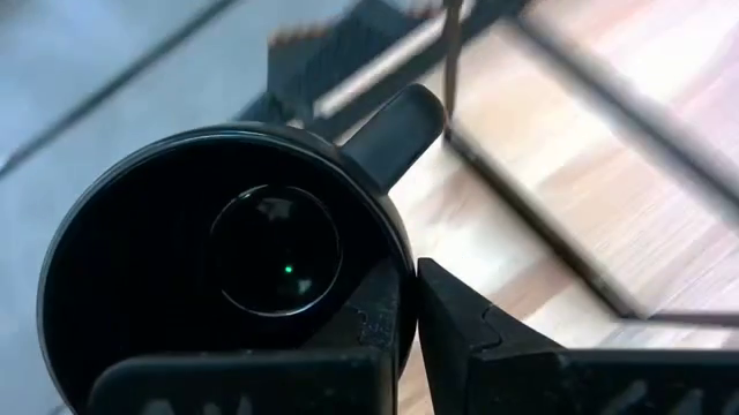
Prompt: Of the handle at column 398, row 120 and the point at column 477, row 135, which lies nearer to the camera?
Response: The handle at column 398, row 120

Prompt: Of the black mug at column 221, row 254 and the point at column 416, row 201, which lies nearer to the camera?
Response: The black mug at column 221, row 254

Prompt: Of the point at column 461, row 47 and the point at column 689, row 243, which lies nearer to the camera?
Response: The point at column 689, row 243

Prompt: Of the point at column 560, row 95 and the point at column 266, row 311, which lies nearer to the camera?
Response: The point at column 266, row 311

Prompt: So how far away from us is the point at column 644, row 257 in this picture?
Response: 265 mm

